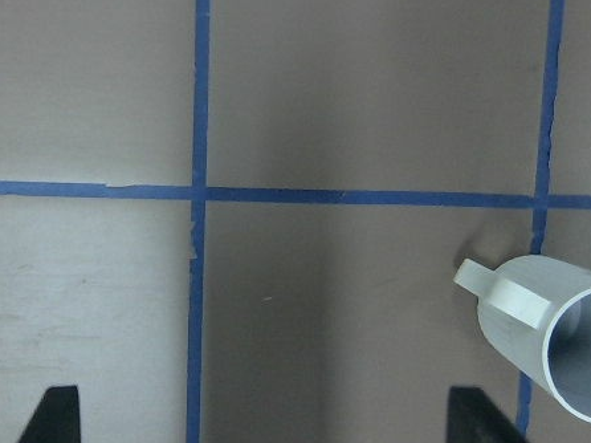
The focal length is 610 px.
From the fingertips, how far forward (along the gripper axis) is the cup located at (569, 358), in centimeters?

About 25.3 centimeters, forward only.

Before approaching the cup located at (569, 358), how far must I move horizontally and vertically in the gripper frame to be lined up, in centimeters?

Move 23.1 centimeters right and 9.3 centimeters down.

